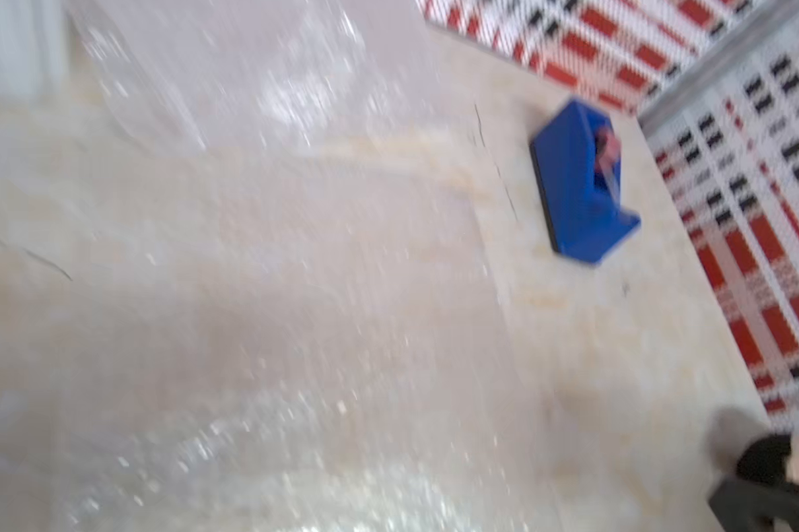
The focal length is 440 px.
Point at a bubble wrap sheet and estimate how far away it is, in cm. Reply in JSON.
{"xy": [302, 412], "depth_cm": 26.3}
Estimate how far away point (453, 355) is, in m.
0.335
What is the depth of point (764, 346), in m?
0.621
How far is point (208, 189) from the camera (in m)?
0.290
